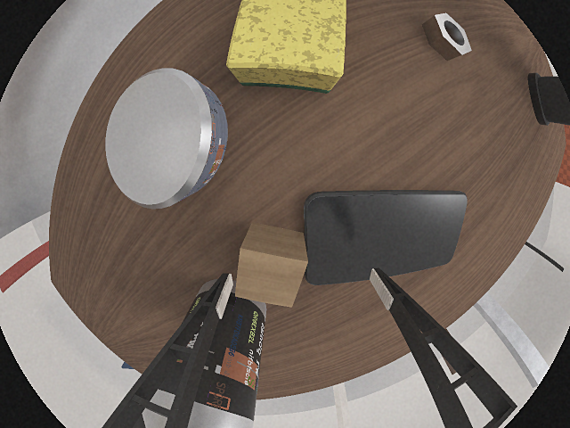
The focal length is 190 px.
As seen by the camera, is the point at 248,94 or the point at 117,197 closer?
the point at 248,94

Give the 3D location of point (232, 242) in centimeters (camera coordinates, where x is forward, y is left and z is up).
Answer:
(13.8, 3.9, -2.1)

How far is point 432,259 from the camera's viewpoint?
13.4 cm

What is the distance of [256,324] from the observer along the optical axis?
4.96 inches

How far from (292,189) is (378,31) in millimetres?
140

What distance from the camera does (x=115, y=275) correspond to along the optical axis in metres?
0.16

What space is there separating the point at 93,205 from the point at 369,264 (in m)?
0.28

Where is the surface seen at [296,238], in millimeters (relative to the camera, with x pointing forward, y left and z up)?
(123, -7, -16)

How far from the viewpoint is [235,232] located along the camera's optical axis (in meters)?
0.14

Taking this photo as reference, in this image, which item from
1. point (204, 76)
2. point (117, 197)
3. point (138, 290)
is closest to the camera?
point (204, 76)

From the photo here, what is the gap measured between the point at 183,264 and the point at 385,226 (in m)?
0.17

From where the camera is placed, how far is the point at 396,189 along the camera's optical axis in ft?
0.40

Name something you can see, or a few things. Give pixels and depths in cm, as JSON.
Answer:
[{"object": "bottle", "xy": [222, 369], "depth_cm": 7.7}, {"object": "phone", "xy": [379, 232], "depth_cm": 12.5}, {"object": "block", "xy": [271, 265], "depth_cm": 10.1}, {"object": "sponge", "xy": [289, 44], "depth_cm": 6.5}, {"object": "can", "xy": [165, 138], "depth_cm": 8.0}]

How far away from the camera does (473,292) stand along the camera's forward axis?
167 millimetres

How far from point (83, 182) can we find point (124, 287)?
13.5 cm

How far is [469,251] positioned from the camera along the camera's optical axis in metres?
0.14

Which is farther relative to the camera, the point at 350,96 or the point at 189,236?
the point at 189,236

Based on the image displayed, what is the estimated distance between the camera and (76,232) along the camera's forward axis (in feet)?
0.47
